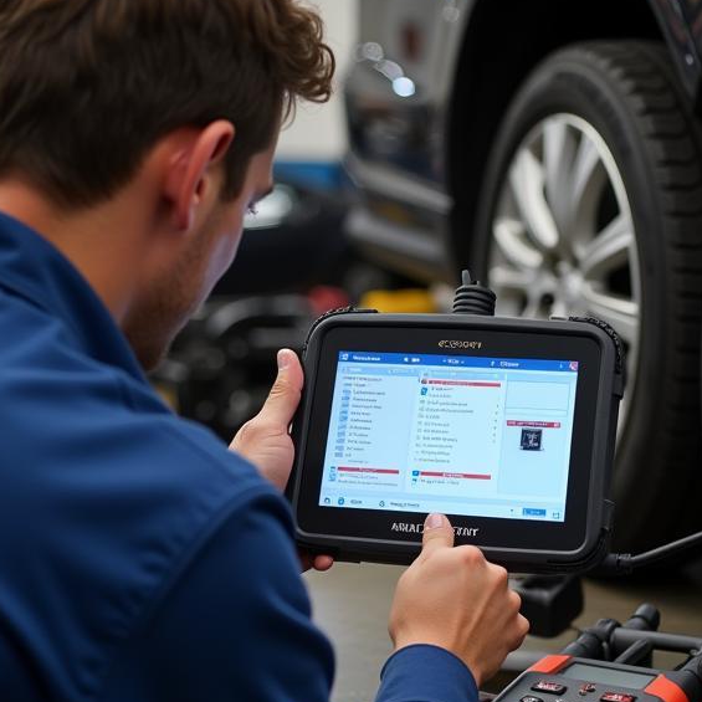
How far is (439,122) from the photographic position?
285cm

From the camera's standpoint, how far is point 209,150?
3.41ft

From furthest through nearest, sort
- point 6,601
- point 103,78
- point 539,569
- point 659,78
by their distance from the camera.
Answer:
point 659,78, point 539,569, point 103,78, point 6,601

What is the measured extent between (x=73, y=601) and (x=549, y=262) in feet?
5.49

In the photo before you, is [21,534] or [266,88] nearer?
[21,534]

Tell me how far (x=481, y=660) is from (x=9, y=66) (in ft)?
1.92

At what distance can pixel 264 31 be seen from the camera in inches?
42.3

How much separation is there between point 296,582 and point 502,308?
5.59 ft

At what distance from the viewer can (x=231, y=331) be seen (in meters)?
4.42

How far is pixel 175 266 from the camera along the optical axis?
1094mm

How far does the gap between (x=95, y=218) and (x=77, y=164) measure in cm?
4

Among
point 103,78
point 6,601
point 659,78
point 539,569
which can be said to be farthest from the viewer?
point 659,78

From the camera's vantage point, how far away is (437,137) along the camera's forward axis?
9.40 feet

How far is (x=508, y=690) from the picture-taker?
145cm

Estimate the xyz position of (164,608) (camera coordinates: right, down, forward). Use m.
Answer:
(-0.11, 0.15, 0.85)

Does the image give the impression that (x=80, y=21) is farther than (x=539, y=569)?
No

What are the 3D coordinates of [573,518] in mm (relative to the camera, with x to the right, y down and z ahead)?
(211, 159, 1440)

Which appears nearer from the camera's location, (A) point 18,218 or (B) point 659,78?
(A) point 18,218

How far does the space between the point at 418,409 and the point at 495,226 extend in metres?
1.09

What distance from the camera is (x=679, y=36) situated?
2.05m

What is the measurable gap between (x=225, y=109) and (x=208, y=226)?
0.30 feet

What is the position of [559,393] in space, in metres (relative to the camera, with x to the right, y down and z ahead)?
(0.20, 0.04, 1.48)

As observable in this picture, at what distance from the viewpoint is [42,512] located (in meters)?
0.85
